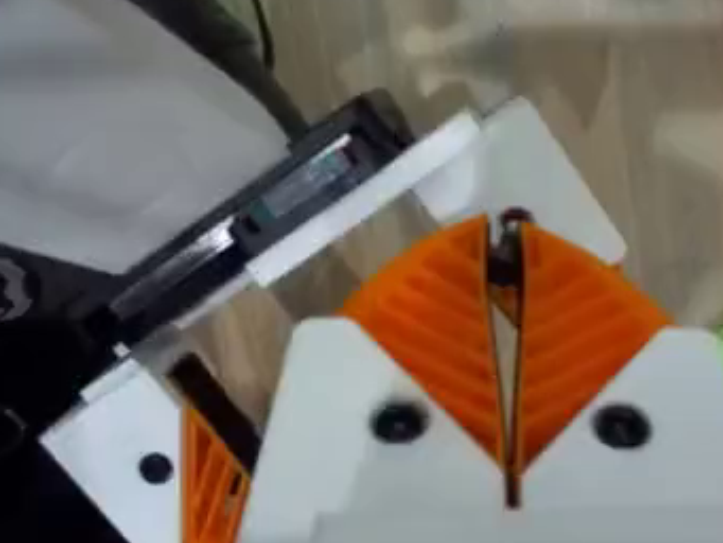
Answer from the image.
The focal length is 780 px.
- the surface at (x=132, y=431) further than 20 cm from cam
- yes
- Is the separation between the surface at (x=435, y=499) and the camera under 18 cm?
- yes
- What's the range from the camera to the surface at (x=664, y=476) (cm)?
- I'd estimate 12.4 cm.
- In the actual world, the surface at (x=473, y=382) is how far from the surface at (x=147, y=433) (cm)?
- Straight line: 12.5 cm.
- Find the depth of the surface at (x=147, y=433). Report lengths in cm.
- The camera is 24.3 cm from the surface at (x=147, y=433).
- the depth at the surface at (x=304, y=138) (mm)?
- 201 mm, roughly.
